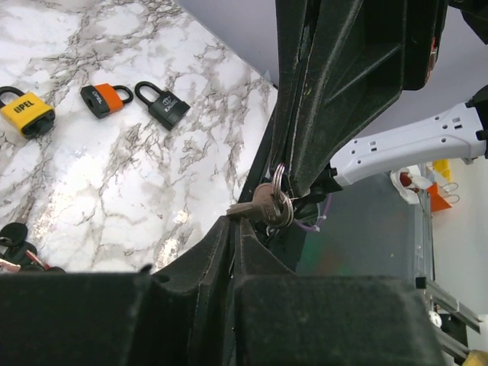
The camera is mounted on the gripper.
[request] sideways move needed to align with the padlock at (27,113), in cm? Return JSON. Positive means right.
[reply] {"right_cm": -26.2}
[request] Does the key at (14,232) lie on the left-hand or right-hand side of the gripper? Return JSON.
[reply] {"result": "left"}
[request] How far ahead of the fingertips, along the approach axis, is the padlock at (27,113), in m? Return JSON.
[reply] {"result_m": 0.221}
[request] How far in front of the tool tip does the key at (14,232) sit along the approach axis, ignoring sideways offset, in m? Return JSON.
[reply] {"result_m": 0.093}
